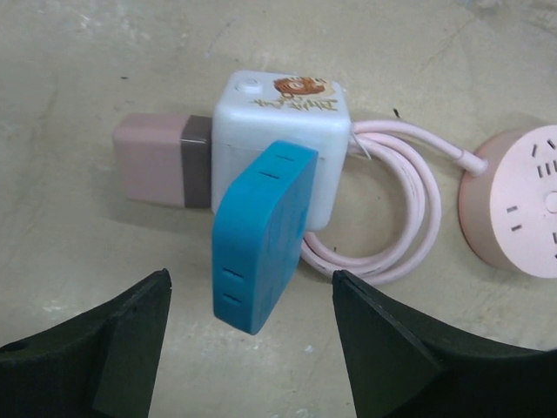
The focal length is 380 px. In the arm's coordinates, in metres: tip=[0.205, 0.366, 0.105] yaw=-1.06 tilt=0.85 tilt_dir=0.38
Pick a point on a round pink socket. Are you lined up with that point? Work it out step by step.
Round pink socket: pixel (551, 199)
Going straight down, the gripper lands at: (252, 281)
Offset right in the image ≈ 0.206 m
Offset up in the image ≈ 0.038 m
Image right, in the arm's axes = (cos(yaw), sin(yaw)) = (cos(-1.06), sin(-1.06)) = (0.489, -0.872)
Image up, in the arm's axes = (-sin(yaw), cos(yaw)) = (0.872, 0.489)
Move = offset right * image right + offset up * image up = 0.206 * (0.489, -0.872) + 0.038 * (0.872, 0.489) = (0.134, -0.161) m
Goal = tip + move = (0.205, 0.366) + (0.134, -0.161) = (0.339, 0.205) m
Distance to move = sqrt(0.134^2 + (-0.161)^2) = 0.209 m
Lined up (within 0.02 m)? 0.209 >= 0.02, so no
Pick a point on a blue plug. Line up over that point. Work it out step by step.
Blue plug: pixel (260, 235)
Going straight down, the gripper lands at: (252, 281)
Offset right in the image ≈ -0.003 m
Offset up in the image ≈ 0.020 m
Image right, in the arm's axes = (cos(yaw), sin(yaw)) = (cos(-1.06), sin(-1.06)) = (0.489, -0.872)
Image up, in the arm's axes = (-sin(yaw), cos(yaw)) = (0.872, 0.489)
Move = offset right * image right + offset up * image up = -0.003 * (0.489, -0.872) + 0.020 * (0.872, 0.489) = (0.016, 0.012) m
Goal = tip + move = (0.205, 0.366) + (0.016, 0.012) = (0.221, 0.378) m
Distance to move = sqrt(0.016^2 + 0.012^2) = 0.02000 m
Lined up to begin with (within 0.02 m)? 0.02000 >= 0.02, so no
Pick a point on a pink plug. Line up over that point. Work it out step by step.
Pink plug: pixel (150, 158)
Going straight down, the gripper lands at: (252, 281)
Offset right in the image ≈ -0.042 m
Offset up in the image ≈ 0.052 m
Image right, in the arm's axes = (cos(yaw), sin(yaw)) = (cos(-1.06), sin(-1.06)) = (0.489, -0.872)
Image up, in the arm's axes = (-sin(yaw), cos(yaw)) = (0.872, 0.489)
Move = offset right * image right + offset up * image up = -0.042 * (0.489, -0.872) + 0.052 * (0.872, 0.489) = (0.025, 0.062) m
Goal = tip + move = (0.205, 0.366) + (0.025, 0.062) = (0.230, 0.428) m
Distance to move = sqrt(0.025^2 + 0.062^2) = 0.067 m
Lined up to begin with (within 0.02 m)? 0.067 >= 0.02, so no
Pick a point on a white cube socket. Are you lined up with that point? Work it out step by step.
White cube socket: pixel (276, 121)
Going straight down, the gripper lands at: (252, 281)
Offset right in the image ≈ 0.009 m
Offset up in the image ≈ 0.063 m
Image right, in the arm's axes = (cos(yaw), sin(yaw)) = (cos(-1.06), sin(-1.06)) = (0.489, -0.872)
Image up, in the arm's axes = (-sin(yaw), cos(yaw)) = (0.872, 0.489)
Move = offset right * image right + offset up * image up = 0.009 * (0.489, -0.872) + 0.063 * (0.872, 0.489) = (0.059, 0.023) m
Goal = tip + move = (0.205, 0.366) + (0.059, 0.023) = (0.264, 0.389) m
Distance to move = sqrt(0.059^2 + 0.023^2) = 0.063 m
Lined up (within 0.02 m)? 0.063 >= 0.02, so no
